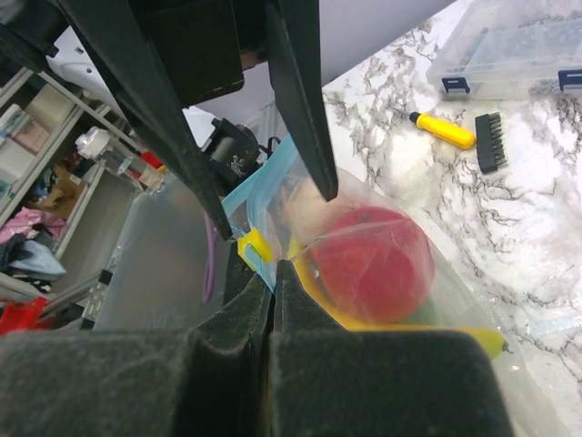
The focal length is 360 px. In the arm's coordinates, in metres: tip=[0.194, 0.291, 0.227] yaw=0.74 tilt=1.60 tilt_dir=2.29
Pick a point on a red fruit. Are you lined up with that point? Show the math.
Red fruit: pixel (377, 264)
Where the gripper would land, going straight down: (441, 392)
Gap right in the picture ≈ 0.017 m, ignoring height (the point only appears left of the landing spot because of the viewpoint)
Gap up in the picture ≈ 0.037 m
Picture right, in the arm's axes = (cos(yaw), sin(yaw)) = (cos(0.74), sin(0.74)) = (0.738, 0.674)
Picture up, in the arm's axes = (-sin(yaw), cos(yaw)) = (-0.674, 0.738)
Move = gap right · picture right + gap up · picture up = 0.017 · (0.738, 0.674) + 0.037 · (-0.674, 0.738) = (-0.012, 0.039) m
New position = tip + move = (0.194, 0.291) + (-0.012, 0.039) = (0.182, 0.330) m
Distance to move = √((-0.012)² + 0.039²) = 0.041 m
Lined up (within 0.02 m)? 0.041 ≥ 0.02, so no
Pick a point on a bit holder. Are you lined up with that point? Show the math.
Bit holder: pixel (489, 141)
Where the gripper would land, going straight down: (441, 392)
Gap right in the picture ≈ 0.120 m
Gap up in the picture ≈ 0.218 m
Picture right, in the arm's axes = (cos(yaw), sin(yaw)) = (cos(0.74), sin(0.74)) = (0.738, 0.674)
Picture up, in the arm's axes = (-sin(yaw), cos(yaw)) = (-0.674, 0.738)
Move = gap right · picture right + gap up · picture up = 0.120 · (0.738, 0.674) + 0.218 · (-0.674, 0.738) = (-0.058, 0.242) m
New position = tip + move = (0.194, 0.291) + (-0.058, 0.242) = (0.136, 0.533) m
Distance to move = √((-0.058)² + 0.242²) = 0.249 m
Lined up (within 0.02 m)? 0.249 ≥ 0.02, so no
